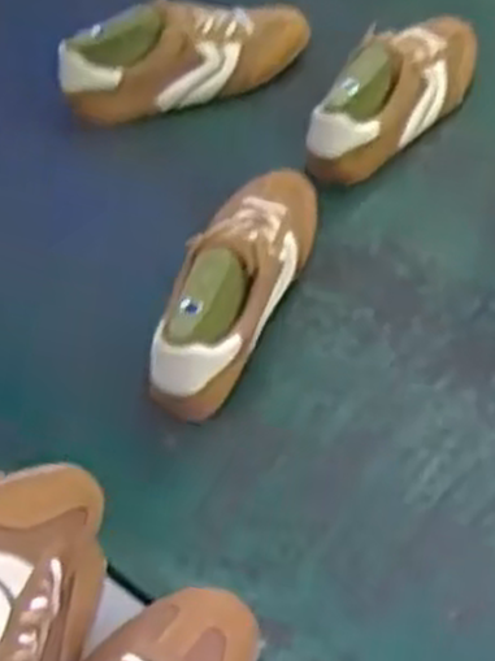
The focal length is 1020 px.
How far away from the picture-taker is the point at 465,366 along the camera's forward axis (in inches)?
32.33

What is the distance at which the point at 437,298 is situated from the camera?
873 mm

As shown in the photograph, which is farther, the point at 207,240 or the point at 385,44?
the point at 385,44

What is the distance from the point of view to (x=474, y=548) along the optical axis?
2.307 ft

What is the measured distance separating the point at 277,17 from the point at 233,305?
1.411 feet

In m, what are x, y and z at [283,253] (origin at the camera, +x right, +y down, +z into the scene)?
(0.030, -0.063, 0.842)

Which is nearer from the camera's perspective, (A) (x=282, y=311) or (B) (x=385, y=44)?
(A) (x=282, y=311)

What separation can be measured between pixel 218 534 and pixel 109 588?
0.094 m

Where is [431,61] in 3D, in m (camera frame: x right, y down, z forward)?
(0.181, -0.264, 0.997)

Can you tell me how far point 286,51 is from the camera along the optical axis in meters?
1.072

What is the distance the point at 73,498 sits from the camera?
0.565 metres

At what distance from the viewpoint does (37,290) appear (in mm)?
875

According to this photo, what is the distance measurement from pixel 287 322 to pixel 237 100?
0.318 metres

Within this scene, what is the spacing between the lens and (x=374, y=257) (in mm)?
904

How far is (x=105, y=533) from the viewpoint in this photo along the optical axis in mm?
692

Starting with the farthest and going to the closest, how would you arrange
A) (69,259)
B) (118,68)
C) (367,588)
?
(118,68) → (69,259) → (367,588)

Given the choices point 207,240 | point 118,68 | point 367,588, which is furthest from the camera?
point 118,68

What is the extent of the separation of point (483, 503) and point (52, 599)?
33.7cm

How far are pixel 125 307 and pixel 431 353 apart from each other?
0.841ft

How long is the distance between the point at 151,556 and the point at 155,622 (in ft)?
0.353

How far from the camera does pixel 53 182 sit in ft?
3.219

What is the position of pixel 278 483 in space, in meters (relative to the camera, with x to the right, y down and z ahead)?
(0.023, 0.114, 0.752)

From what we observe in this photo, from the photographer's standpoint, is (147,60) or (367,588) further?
(147,60)
